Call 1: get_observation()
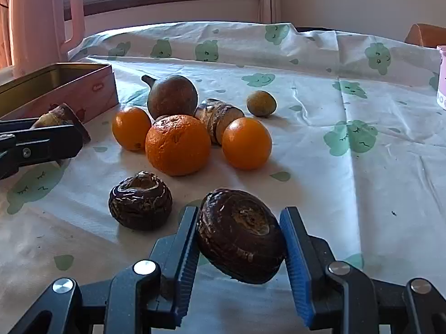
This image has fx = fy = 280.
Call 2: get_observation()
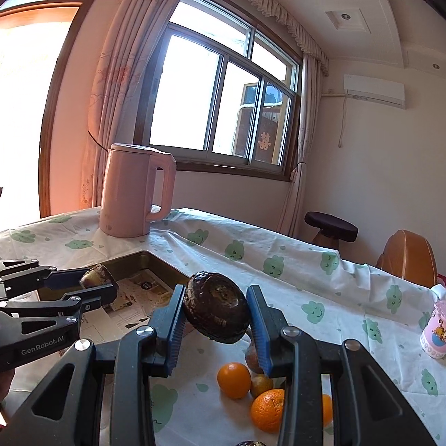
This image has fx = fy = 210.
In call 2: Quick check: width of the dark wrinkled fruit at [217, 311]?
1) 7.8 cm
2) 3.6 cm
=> 2)
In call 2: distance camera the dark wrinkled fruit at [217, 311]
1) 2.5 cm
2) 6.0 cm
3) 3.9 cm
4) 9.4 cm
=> 4)
